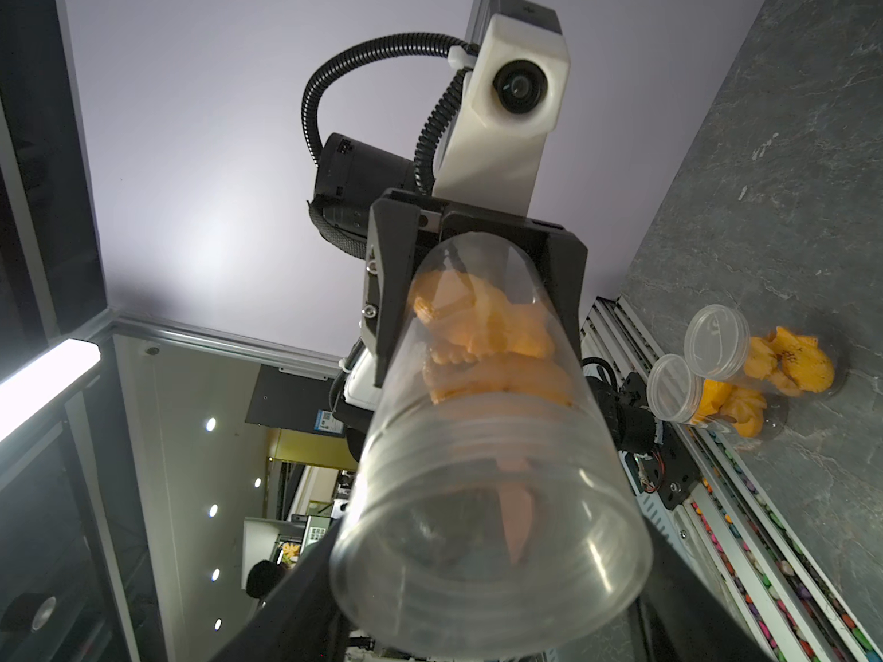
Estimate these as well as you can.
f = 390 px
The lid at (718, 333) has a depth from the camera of 346 mm.
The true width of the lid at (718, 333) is 56 mm.
